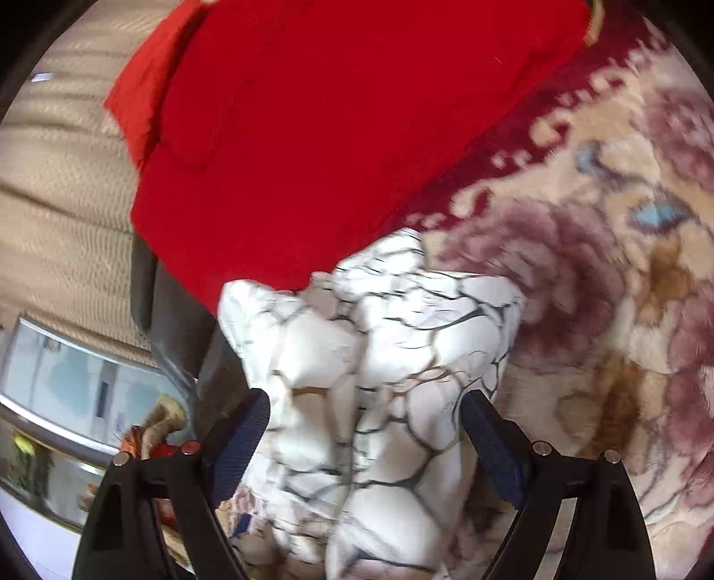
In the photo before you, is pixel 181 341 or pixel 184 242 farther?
pixel 181 341

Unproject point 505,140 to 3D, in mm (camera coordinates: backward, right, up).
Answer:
(-229, 162, 192)

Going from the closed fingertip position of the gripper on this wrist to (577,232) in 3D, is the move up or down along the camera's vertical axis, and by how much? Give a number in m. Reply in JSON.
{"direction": "up", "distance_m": 0.097}

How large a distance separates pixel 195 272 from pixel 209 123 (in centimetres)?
30.3

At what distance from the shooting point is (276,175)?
364 mm

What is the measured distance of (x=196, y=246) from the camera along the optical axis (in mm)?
473

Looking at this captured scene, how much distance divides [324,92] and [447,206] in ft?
0.74

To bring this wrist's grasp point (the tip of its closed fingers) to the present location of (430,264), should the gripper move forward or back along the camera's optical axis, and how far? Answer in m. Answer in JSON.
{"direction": "forward", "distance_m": 0.124}

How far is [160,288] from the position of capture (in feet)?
2.02

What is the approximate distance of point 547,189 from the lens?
18.0cm

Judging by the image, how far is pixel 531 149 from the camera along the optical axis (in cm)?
19.9

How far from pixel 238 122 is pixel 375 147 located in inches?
9.01

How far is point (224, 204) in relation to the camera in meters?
0.41

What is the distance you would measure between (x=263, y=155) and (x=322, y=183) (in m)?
0.11

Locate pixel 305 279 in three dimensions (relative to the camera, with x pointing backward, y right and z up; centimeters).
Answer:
(-43.9, -8.7, 5.5)

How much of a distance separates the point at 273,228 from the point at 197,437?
34.89 inches

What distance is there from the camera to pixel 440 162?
0.964ft

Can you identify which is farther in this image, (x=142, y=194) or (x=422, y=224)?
(x=142, y=194)

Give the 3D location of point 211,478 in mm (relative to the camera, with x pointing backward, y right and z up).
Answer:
(-61, -43, -48)

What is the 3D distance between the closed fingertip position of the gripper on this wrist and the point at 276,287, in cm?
37.2

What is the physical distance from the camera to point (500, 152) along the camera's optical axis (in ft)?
0.77

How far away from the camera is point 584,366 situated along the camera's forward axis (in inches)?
4.98

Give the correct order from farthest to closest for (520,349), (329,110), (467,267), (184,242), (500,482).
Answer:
(184,242) → (329,110) → (467,267) → (520,349) → (500,482)

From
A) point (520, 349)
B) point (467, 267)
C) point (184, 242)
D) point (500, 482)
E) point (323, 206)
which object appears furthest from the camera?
point (184, 242)

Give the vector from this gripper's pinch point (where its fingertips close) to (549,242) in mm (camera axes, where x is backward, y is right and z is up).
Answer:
(-43, 146, 91)

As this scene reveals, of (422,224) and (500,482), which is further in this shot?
(422,224)

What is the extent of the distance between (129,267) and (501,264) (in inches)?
43.16
